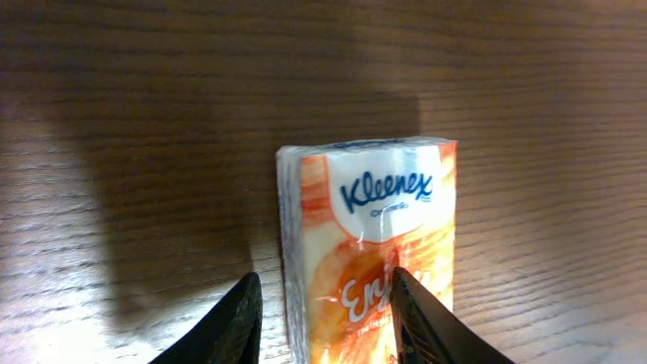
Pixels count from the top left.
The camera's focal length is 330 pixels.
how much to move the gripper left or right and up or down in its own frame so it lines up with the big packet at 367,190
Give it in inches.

0.5 inches right, then 1.3 inches up.

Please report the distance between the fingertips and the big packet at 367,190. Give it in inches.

~1.4 inches.

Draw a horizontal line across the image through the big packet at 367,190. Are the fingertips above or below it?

Below.

